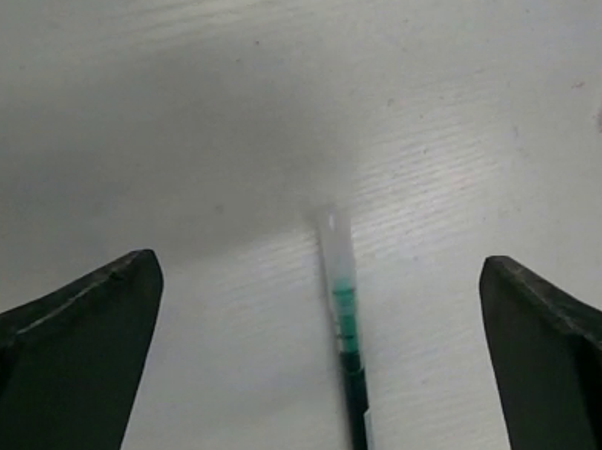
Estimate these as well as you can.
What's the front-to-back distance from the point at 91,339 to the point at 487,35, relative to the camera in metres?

0.095 m.

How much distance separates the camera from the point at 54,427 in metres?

0.103 m.

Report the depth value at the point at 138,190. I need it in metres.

0.212 m.

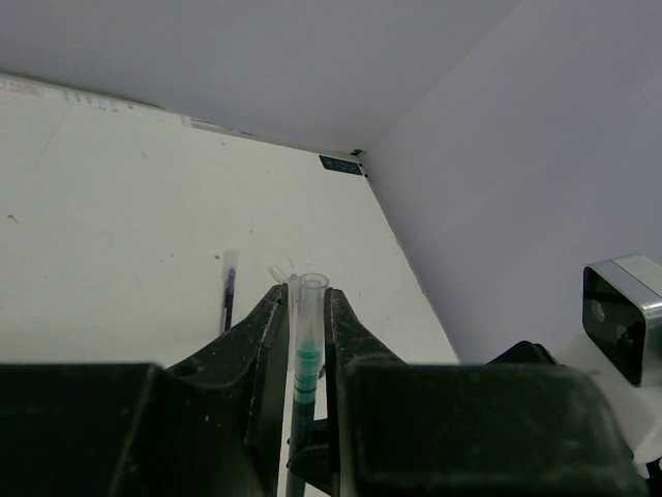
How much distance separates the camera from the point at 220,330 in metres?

0.450 m.

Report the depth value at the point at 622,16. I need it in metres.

0.573 m.

